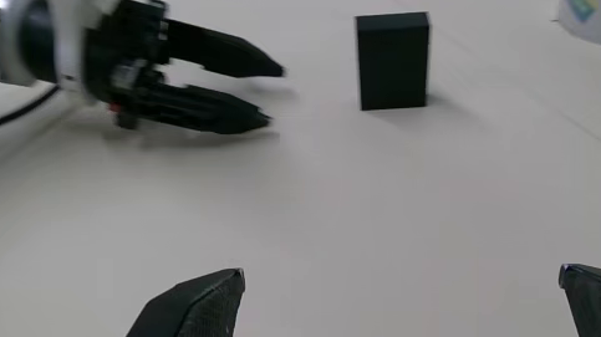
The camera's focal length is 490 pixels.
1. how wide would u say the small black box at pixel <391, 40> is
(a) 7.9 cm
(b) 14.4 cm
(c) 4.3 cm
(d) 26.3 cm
c
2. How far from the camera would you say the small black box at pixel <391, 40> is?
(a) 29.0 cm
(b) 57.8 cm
a
